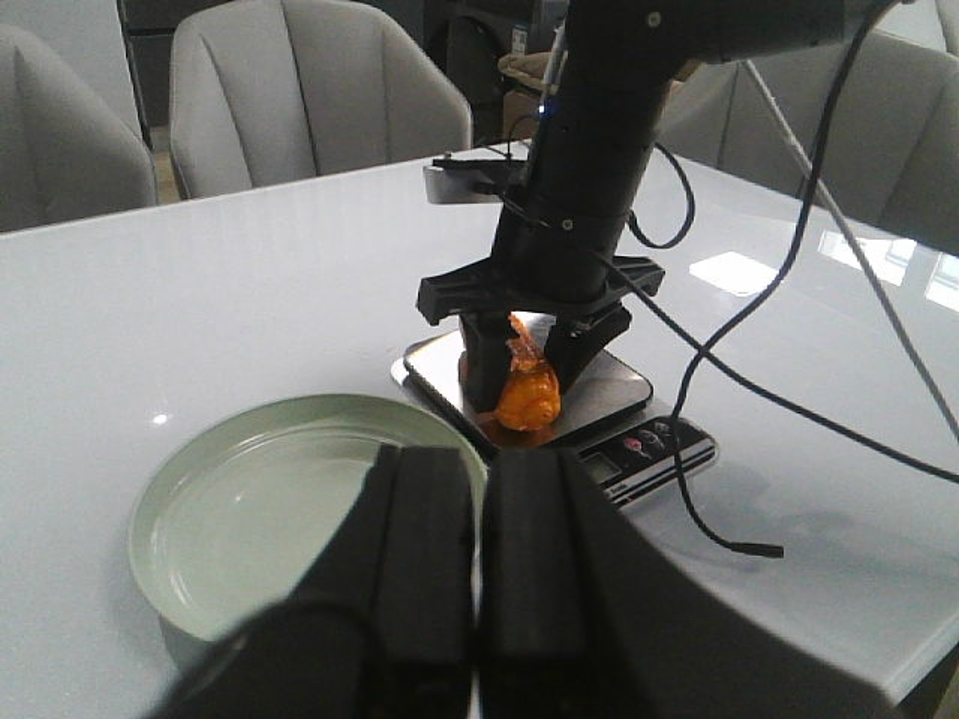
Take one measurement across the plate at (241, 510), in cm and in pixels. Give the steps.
Actual span ≈ 19.0 cm
Edge pixels: (133, 572), (442, 421)
Span in the image = √((442 − 133)² + (572 − 421)²) = 344 px
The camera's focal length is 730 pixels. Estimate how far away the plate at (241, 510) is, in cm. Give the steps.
Distance = focal length × actual span / span in the image = 730 × 19.0 / 344 = 40.3 cm
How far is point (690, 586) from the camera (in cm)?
7.5
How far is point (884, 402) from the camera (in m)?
0.57
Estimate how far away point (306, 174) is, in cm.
122.8
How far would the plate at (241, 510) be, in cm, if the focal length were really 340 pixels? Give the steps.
Distance = focal length × actual span / span in the image = 340 × 19.0 / 344 = 18.8 cm
